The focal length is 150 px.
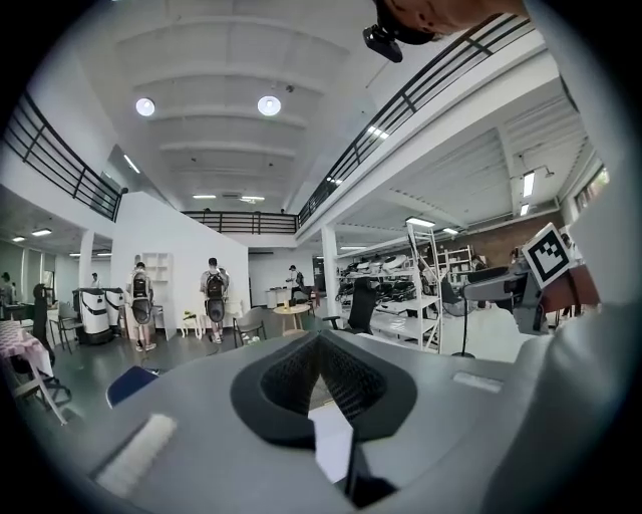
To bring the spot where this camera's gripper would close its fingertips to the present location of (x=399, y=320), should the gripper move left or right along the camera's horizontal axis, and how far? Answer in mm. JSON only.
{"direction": "right", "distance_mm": 1266}

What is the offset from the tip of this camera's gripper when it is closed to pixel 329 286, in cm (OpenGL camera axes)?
(16.6, -63.4, -326.9)

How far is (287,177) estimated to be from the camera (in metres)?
6.825

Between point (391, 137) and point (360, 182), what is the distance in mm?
851

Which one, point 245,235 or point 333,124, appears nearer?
point 333,124

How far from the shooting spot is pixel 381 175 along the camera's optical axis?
184.6 centimetres

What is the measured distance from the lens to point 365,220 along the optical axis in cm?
413.8

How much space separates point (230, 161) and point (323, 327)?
7.015 metres

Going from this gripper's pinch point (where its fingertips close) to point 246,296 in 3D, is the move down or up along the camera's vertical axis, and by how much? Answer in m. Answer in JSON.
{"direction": "down", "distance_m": 0.933}

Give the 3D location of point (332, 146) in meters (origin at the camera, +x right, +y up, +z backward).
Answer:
(0.392, 4.052, -4.832)

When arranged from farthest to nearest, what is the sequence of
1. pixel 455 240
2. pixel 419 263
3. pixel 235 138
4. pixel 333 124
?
pixel 455 240, pixel 235 138, pixel 333 124, pixel 419 263

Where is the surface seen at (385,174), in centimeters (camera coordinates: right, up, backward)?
(84.8, 109.3, -178.2)

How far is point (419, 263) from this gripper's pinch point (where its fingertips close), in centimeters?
183.6

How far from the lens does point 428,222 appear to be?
11.006ft

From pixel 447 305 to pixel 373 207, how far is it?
345.9 cm

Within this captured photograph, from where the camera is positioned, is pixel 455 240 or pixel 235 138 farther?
pixel 455 240

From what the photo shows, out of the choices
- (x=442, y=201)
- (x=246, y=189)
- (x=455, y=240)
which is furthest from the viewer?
(x=246, y=189)

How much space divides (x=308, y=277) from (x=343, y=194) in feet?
15.703

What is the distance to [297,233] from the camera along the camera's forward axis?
17.441 ft

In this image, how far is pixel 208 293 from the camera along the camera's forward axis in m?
2.621

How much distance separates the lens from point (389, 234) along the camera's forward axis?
5.448 metres

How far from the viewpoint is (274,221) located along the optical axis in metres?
5.567

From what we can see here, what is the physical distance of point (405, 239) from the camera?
167.7 cm

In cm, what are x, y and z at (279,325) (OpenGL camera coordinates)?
(-106.7, -175.0, -353.9)

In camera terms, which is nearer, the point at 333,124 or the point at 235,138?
the point at 333,124

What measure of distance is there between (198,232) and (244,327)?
2.663 metres

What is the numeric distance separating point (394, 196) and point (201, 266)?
4.413 metres
